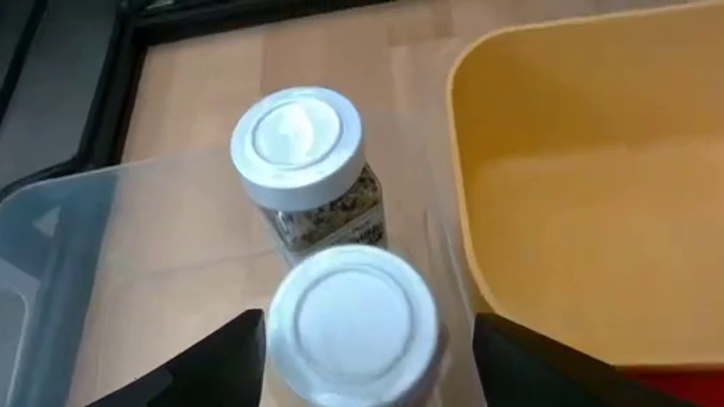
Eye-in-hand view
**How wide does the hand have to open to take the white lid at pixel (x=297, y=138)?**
45 mm

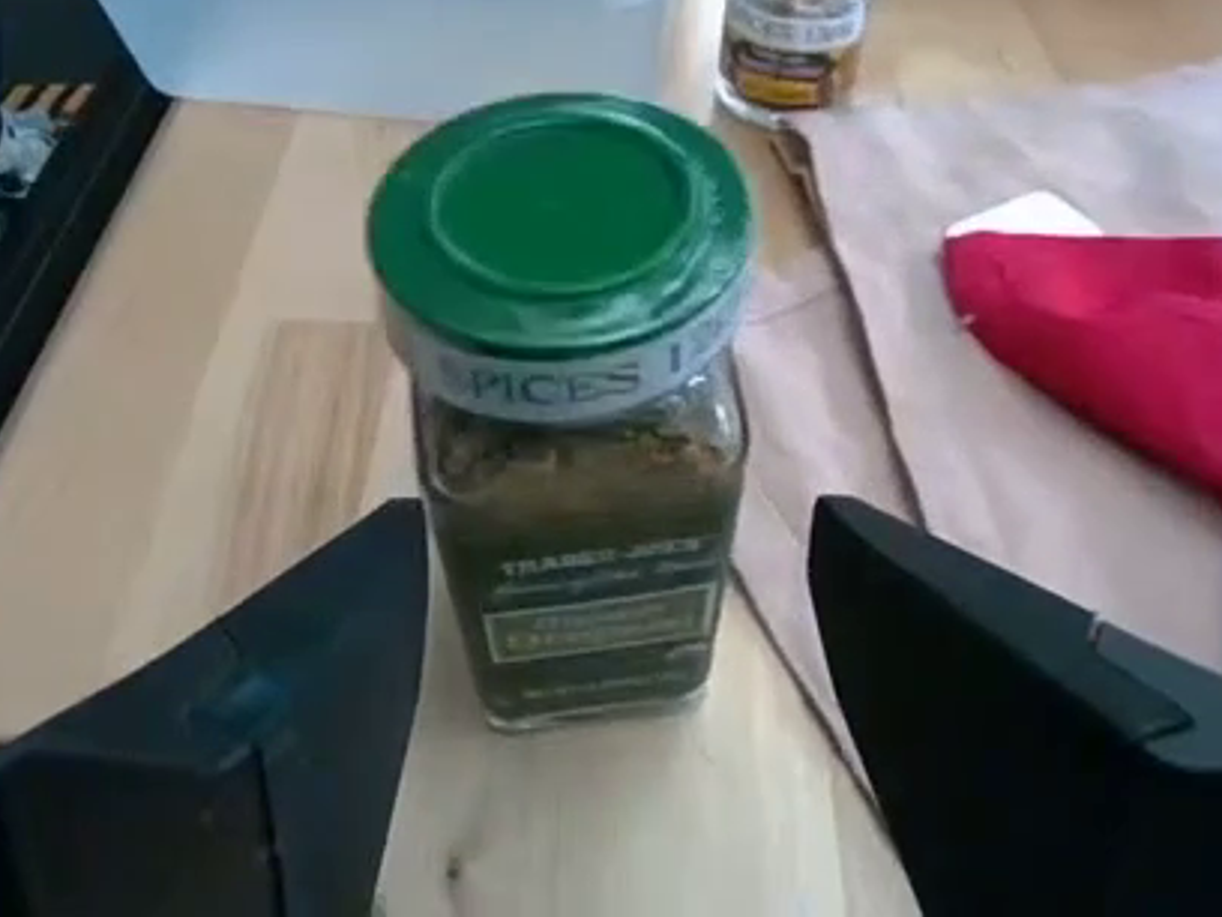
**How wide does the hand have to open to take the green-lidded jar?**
40 mm

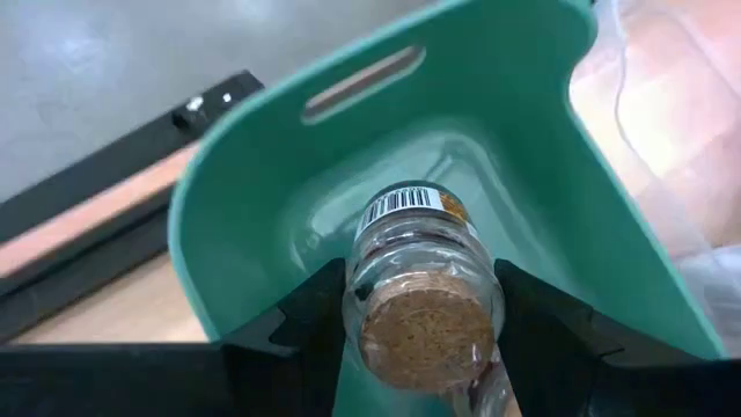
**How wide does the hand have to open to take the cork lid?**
29 mm

